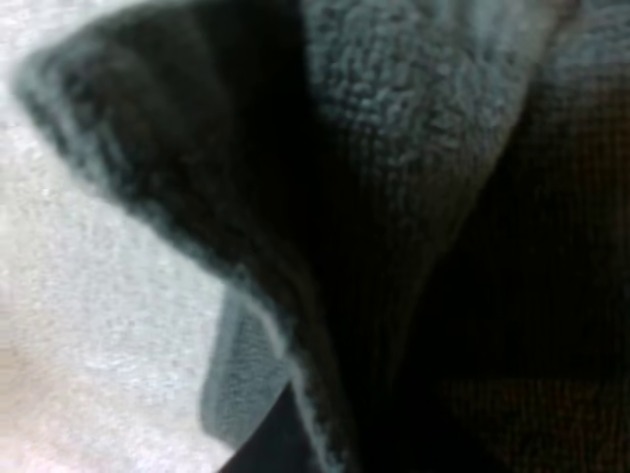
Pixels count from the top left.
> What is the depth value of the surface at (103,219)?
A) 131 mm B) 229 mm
B
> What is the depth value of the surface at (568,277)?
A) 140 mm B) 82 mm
A
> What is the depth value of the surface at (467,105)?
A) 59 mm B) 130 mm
B
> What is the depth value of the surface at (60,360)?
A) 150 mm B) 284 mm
B
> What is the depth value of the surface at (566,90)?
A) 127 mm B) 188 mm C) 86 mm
A
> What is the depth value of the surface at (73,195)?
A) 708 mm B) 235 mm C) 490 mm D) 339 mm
B
